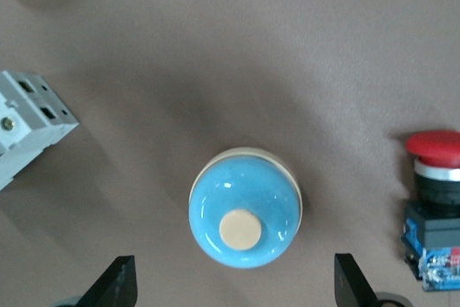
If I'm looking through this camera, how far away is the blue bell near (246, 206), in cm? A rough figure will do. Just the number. 16
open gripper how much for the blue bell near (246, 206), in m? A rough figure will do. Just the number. 0.06
